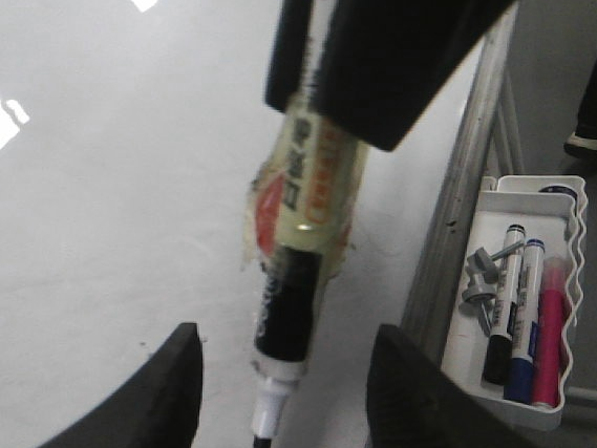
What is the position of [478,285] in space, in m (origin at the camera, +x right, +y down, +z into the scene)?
(0.142, 0.049, 0.413)

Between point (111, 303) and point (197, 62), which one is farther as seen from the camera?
point (197, 62)

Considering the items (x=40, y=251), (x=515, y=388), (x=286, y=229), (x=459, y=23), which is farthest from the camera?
(x=515, y=388)

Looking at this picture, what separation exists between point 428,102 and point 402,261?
0.15 metres

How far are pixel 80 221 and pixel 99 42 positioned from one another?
9.3 centimetres

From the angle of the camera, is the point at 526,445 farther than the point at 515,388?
No

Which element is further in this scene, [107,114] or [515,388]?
[515,388]

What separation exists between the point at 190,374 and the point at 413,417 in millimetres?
44

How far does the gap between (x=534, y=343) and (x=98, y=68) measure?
0.34m

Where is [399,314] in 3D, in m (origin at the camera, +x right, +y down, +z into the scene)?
(0.044, 0.040, 0.231)

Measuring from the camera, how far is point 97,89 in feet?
0.72

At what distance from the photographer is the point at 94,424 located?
2.88 inches

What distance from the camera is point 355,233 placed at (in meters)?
0.24

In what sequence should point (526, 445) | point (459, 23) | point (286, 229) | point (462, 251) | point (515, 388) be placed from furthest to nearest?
point (515, 388) → point (462, 251) → point (286, 229) → point (459, 23) → point (526, 445)

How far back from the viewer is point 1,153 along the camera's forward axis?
0.622 ft

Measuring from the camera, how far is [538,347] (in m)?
0.38

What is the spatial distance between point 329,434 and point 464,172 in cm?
16.8

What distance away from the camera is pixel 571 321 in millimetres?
373

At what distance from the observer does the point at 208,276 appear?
0.20 metres

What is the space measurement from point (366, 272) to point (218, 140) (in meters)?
0.09

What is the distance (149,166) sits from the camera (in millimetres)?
213

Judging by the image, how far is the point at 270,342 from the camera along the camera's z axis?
0.425 feet

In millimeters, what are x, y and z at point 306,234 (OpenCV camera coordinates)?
(2, 2, 122)
